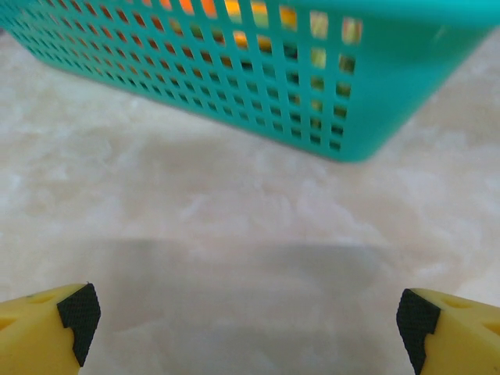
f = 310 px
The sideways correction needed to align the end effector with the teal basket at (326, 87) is 3.1 cm to the right.
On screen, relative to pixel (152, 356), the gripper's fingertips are higher.
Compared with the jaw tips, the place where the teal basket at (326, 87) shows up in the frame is higher.
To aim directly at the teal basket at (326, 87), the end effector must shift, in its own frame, up.
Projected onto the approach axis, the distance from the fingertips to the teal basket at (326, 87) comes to 5.7 cm.
